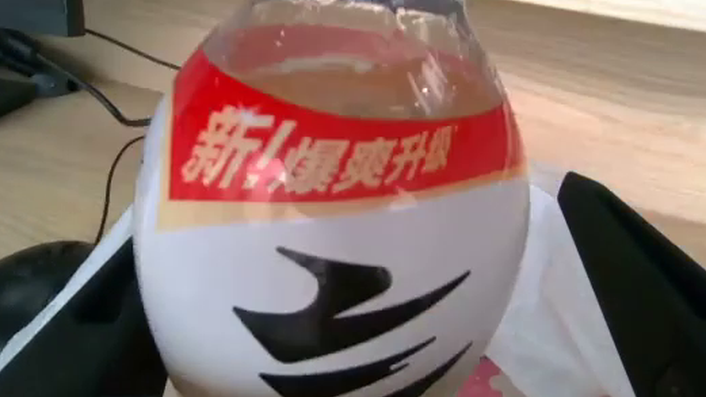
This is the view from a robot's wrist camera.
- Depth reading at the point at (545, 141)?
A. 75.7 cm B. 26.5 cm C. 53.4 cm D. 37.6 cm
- D
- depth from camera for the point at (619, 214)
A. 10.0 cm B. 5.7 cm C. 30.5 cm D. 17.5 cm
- A
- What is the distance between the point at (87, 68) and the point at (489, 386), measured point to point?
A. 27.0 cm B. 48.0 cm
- B
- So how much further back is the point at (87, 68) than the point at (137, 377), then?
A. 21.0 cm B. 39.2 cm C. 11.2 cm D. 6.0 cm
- B
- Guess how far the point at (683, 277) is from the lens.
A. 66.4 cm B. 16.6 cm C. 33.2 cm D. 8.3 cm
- D
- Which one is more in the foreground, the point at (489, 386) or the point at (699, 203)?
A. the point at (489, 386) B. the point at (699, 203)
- A
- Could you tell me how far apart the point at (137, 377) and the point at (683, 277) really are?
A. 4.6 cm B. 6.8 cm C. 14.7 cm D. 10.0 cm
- D
